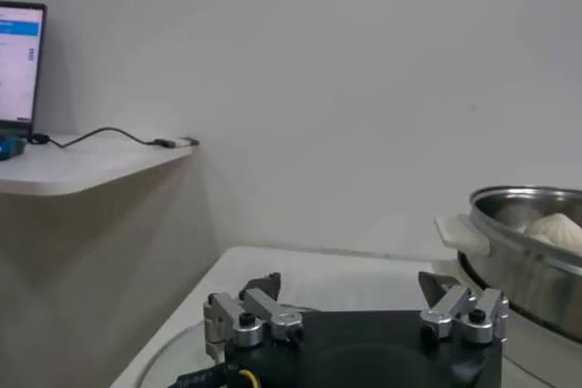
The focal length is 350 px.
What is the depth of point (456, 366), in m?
0.138
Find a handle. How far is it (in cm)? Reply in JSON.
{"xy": [462, 237], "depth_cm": 36.8}
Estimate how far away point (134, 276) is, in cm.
86.1
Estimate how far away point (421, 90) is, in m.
0.669
